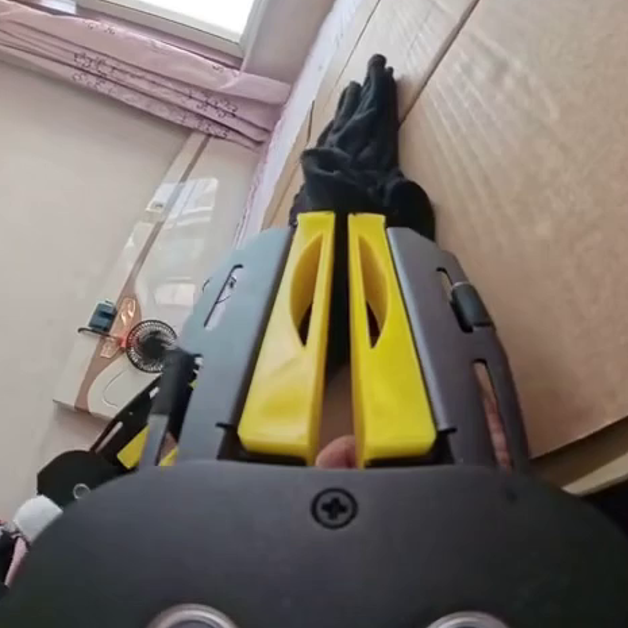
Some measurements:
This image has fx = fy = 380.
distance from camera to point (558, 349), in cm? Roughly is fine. 15 cm, roughly.
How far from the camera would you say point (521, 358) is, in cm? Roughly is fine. Looks like 17 cm.
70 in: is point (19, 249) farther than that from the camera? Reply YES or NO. YES
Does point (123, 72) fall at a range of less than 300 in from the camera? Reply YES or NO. YES
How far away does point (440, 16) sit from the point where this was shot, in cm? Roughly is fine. Somewhere near 33 cm.
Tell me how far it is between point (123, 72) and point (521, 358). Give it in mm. About 4146 mm, straight-line.
